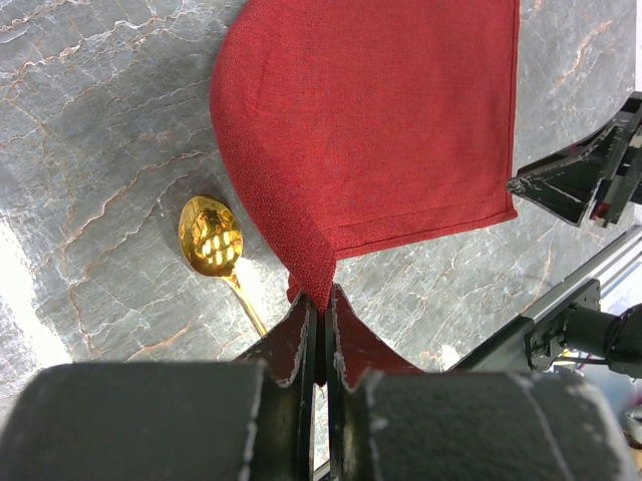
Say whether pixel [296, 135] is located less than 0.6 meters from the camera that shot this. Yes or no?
yes
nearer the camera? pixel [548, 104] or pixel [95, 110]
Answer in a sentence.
The nearer to the camera, of pixel [548, 104] and pixel [95, 110], is pixel [95, 110].
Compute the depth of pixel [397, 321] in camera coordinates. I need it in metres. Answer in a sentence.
Seen from the camera, pixel [397, 321] lies at a depth of 0.392 meters.
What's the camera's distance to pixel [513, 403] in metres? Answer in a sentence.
The range from the camera to pixel [513, 403] is 0.032 meters.
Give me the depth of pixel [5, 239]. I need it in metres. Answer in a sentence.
Pixel [5, 239] sits 0.214 meters from the camera.
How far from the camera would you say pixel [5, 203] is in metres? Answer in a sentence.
In this image, the depth of pixel [5, 203] is roughly 0.212 meters.
